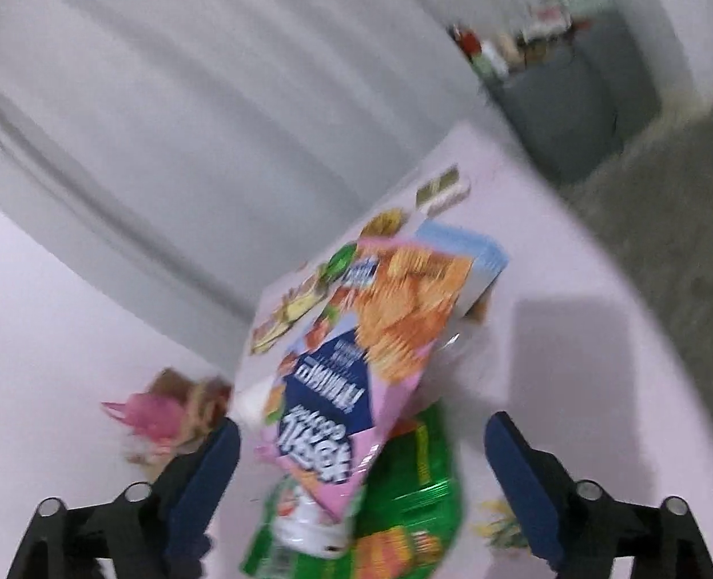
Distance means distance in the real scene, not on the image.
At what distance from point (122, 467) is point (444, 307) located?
1.732 m

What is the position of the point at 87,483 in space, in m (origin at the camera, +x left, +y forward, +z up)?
(1.231, 1.045, -0.827)

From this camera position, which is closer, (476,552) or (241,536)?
(476,552)

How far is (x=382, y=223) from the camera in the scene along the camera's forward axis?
50.9 cm

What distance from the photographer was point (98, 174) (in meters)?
0.992

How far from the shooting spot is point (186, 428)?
3.734ft

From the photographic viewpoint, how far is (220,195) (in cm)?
112.2

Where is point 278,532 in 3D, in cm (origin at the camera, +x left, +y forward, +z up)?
(5.8, 20.5, -17.4)

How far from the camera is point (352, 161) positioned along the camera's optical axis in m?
1.090

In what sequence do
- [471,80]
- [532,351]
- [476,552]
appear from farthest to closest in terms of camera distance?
[471,80] > [532,351] > [476,552]

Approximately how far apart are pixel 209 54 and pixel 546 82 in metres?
0.979

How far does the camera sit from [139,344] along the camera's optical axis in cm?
118.8

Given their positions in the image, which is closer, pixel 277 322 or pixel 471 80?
pixel 277 322

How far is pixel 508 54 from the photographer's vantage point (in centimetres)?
80.7

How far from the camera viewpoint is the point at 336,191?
1152 mm

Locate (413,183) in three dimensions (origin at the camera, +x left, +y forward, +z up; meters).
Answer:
(-0.100, 0.595, 0.189)

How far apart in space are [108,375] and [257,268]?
85.3 cm

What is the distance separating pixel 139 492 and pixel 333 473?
153 mm

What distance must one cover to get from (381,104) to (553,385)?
38.71 inches

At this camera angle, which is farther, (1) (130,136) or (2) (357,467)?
(1) (130,136)

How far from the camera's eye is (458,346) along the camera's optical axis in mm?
292

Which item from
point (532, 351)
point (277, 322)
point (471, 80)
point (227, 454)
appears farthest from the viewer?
point (471, 80)

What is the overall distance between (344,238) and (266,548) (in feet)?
1.719
